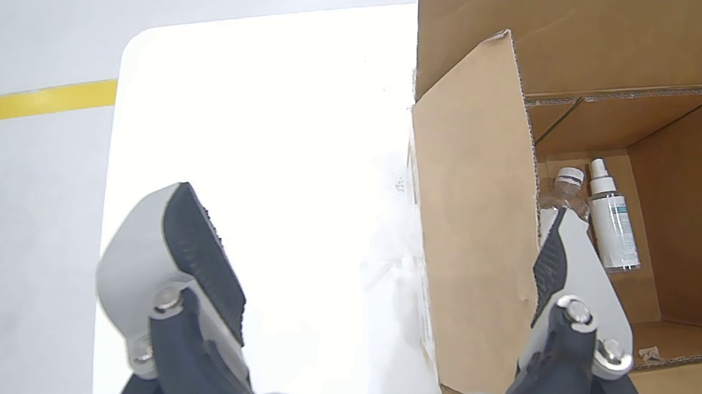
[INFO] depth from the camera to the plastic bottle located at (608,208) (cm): 42
